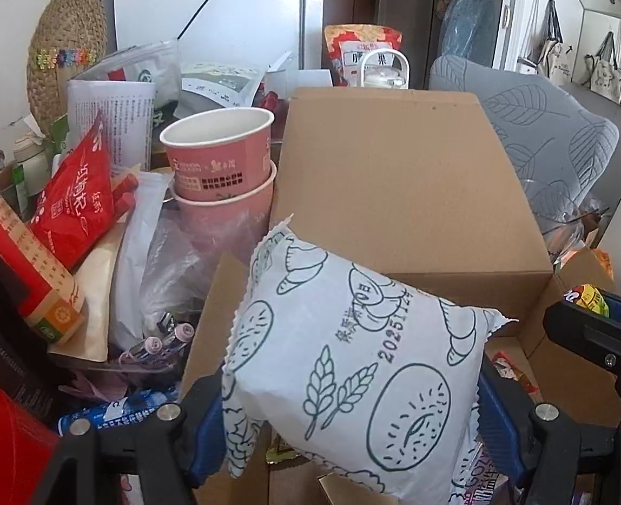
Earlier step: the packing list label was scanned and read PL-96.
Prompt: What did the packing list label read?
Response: PL-96

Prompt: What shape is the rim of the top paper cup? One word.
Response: Round

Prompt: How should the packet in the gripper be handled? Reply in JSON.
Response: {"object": "white printed packet", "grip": "gentle", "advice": "hold it by both sides without squeezing hard, so the contents aren't crushed"}

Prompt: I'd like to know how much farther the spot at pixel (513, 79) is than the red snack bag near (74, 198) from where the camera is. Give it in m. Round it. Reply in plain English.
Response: The spot at pixel (513, 79) is farther by 0.22 m.

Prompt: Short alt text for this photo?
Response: Gripper holding a white packet over a cardboard box

